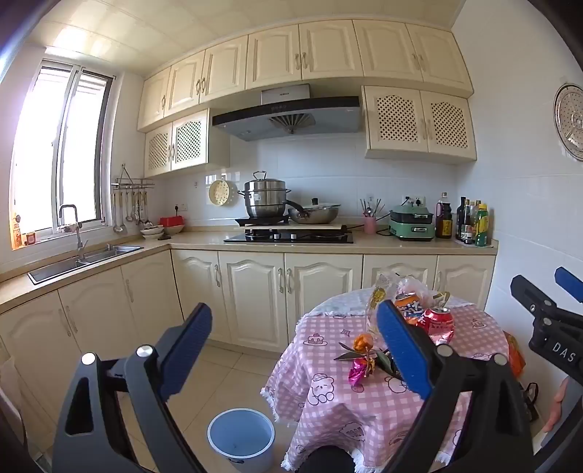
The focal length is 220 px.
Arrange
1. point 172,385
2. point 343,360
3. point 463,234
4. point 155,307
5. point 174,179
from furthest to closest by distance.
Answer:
point 174,179
point 155,307
point 463,234
point 343,360
point 172,385

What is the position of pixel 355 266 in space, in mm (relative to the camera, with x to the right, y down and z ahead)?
(308, 114, 1090)

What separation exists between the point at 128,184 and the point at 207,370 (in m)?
1.578

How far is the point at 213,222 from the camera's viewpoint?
74.24 inches

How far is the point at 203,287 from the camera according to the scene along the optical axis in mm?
1351

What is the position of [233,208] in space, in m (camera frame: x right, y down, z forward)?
(-0.499, -0.294, 1.809)

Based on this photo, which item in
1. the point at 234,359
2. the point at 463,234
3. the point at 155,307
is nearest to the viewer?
the point at 463,234

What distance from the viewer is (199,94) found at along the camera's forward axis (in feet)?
4.112

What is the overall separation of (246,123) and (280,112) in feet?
0.883

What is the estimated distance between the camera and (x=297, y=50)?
1.033 m

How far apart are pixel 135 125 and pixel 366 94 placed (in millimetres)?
1887

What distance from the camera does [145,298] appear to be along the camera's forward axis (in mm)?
1114

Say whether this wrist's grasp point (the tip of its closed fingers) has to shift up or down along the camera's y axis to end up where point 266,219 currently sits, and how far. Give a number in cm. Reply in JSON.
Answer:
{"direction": "up", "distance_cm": 18.7}

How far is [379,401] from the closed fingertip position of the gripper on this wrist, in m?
0.310

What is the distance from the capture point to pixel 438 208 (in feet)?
3.944

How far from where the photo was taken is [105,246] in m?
1.225

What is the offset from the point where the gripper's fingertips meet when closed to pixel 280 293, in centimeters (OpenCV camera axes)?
(-7.4, 24.3, 109.1)

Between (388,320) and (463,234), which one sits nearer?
(388,320)

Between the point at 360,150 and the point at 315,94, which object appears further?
the point at 360,150

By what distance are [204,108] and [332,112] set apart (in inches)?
37.44

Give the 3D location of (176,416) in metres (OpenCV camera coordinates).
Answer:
(-0.613, 0.907, 0.788)

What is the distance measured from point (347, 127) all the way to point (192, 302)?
161.4cm

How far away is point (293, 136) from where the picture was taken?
1583 mm

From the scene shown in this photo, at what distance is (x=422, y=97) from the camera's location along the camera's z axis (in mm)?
1021

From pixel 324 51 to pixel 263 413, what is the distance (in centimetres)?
208.6

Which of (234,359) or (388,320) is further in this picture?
(234,359)

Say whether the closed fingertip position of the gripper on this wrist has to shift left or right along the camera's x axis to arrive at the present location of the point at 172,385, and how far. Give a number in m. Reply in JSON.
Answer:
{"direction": "left", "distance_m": 0.049}
